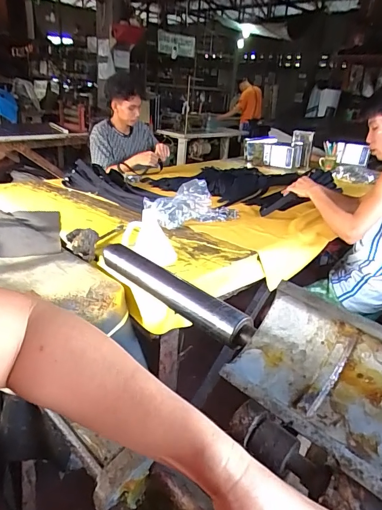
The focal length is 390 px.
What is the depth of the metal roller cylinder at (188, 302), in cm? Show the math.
Edges: (105, 247), (249, 340)
Physical size: about 21.7 cm
Size in the image = sqrt((249 - 105)^2 + (340 - 247)^2) = 171 px
Depth = focal length * physical size / size in the image = 390 * 21.7 / 171 = 49.5 cm
